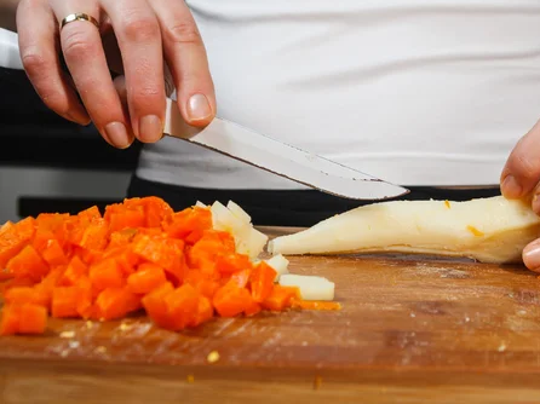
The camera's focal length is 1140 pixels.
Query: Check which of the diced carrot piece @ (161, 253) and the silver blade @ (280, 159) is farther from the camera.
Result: silver blade
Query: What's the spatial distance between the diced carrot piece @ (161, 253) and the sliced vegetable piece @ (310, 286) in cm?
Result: 7
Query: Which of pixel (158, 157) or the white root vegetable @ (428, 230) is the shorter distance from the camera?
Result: white root vegetable @ (428, 230)
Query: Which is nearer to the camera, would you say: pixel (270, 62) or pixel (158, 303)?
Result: pixel (158, 303)
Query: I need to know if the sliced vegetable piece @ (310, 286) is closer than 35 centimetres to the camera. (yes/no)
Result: No.
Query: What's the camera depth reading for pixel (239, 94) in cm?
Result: 68
